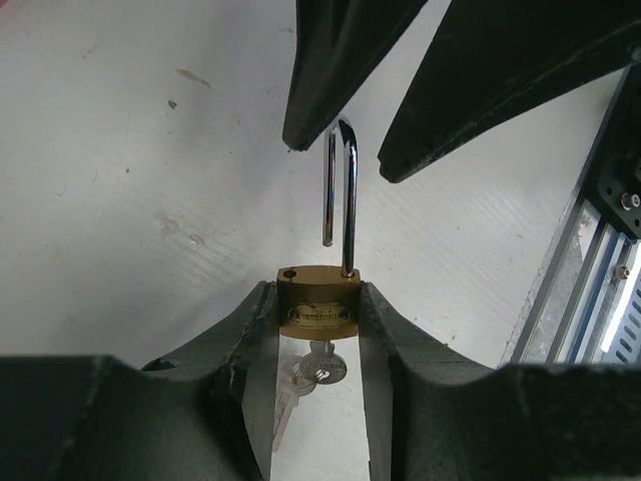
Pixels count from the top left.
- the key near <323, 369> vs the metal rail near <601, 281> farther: The metal rail.
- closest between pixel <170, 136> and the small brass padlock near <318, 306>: The small brass padlock near <318, 306>.
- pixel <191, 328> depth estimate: 16.9 centimeters.
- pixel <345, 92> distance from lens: 10.0 centimeters.
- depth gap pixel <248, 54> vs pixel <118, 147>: 2.5 centimeters.
